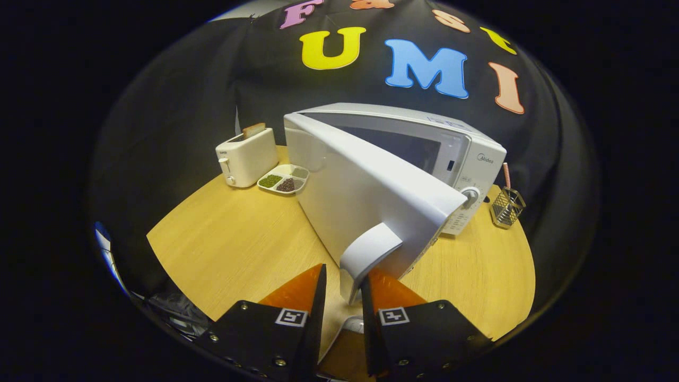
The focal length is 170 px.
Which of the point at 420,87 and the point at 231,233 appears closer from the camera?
the point at 231,233

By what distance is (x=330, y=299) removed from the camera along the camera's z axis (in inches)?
9.12

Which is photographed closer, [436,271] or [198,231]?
[436,271]

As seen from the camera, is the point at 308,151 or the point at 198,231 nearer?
the point at 308,151

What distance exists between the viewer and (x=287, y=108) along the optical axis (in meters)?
0.71

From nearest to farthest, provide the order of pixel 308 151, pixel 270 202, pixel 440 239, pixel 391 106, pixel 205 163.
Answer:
1. pixel 308 151
2. pixel 440 239
3. pixel 270 202
4. pixel 391 106
5. pixel 205 163

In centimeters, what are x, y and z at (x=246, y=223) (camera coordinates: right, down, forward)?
(-23.4, 7.1, 37.0)

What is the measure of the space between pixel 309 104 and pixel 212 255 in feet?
2.48

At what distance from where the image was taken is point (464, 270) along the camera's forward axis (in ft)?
0.82

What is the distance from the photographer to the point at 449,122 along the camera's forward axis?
272 mm

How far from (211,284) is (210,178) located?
0.80 m

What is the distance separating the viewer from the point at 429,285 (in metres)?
0.24

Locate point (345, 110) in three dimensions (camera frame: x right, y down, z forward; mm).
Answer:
(3, -180, 274)

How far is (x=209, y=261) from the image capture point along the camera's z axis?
27.2cm

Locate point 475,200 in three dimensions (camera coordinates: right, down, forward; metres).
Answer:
(0.240, 0.006, 0.250)

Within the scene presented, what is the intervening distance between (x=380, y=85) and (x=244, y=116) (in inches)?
30.08

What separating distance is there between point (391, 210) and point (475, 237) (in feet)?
1.21

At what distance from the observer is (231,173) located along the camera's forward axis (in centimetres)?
44.8

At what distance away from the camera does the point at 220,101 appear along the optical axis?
623mm

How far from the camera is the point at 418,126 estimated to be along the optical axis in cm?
23.5

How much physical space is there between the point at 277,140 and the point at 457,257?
3.102 ft

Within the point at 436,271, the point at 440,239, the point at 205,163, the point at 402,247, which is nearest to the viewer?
the point at 402,247

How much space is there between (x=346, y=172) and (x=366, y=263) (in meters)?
0.09
